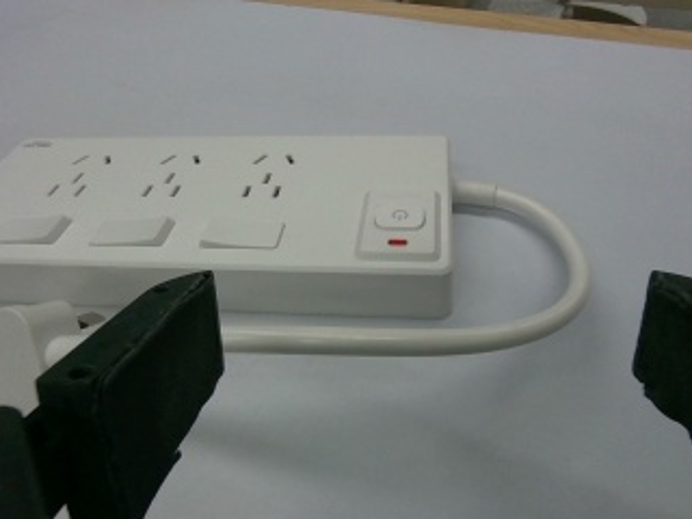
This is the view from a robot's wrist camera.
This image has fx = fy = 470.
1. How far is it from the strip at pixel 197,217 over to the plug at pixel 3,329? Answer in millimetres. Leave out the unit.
71
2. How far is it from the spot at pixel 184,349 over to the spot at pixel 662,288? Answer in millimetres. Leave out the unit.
85
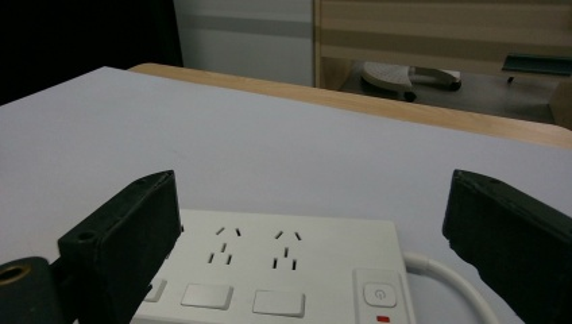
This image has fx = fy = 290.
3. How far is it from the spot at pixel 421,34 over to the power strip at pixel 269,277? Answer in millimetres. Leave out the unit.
1321
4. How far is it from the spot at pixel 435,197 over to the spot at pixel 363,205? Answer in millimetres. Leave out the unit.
65
